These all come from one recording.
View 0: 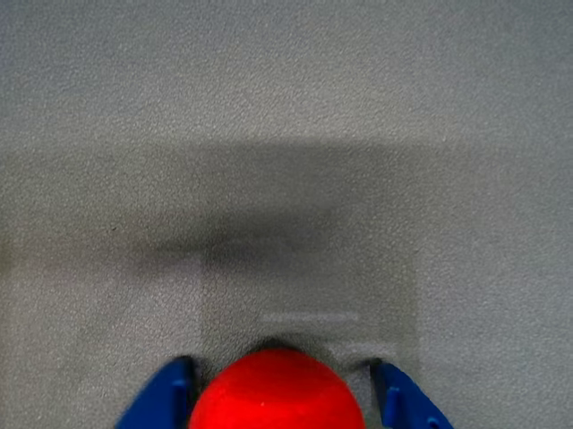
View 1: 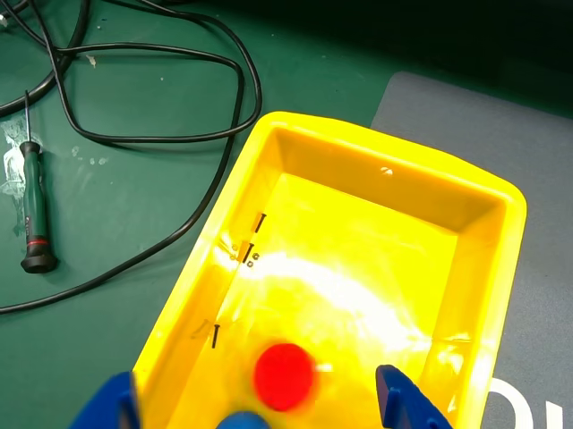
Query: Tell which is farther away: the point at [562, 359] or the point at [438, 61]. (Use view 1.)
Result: The point at [438, 61].
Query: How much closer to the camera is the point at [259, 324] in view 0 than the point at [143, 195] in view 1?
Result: 150 millimetres.
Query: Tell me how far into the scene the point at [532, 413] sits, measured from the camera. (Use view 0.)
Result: About 89 millimetres.
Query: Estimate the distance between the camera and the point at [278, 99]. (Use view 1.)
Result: About 257 millimetres.
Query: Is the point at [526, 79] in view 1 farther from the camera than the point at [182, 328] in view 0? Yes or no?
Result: Yes.
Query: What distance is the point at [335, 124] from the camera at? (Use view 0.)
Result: About 96 millimetres.
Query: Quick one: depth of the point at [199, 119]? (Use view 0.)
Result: About 96 millimetres.
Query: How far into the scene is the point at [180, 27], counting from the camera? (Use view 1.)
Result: About 289 millimetres.
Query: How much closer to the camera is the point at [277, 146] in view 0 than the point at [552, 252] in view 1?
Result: 108 millimetres.
